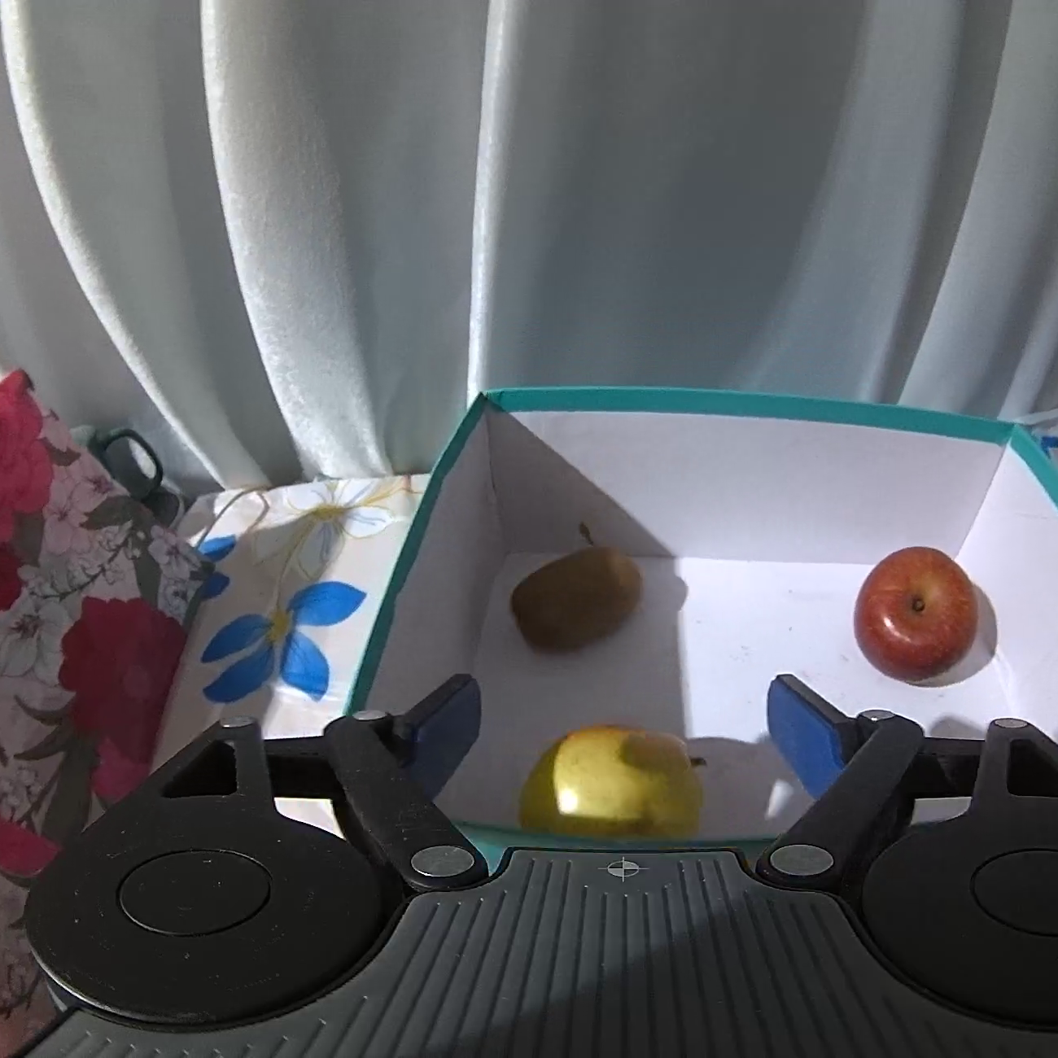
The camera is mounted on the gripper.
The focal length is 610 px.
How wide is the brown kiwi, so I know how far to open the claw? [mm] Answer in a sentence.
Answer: Width-wise, the brown kiwi comes in at 44 mm.
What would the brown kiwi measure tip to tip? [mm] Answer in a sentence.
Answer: Lengthwise, the brown kiwi comes in at around 67 mm.
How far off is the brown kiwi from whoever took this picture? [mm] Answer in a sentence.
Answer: The photo places the brown kiwi at a depth of 291 mm.
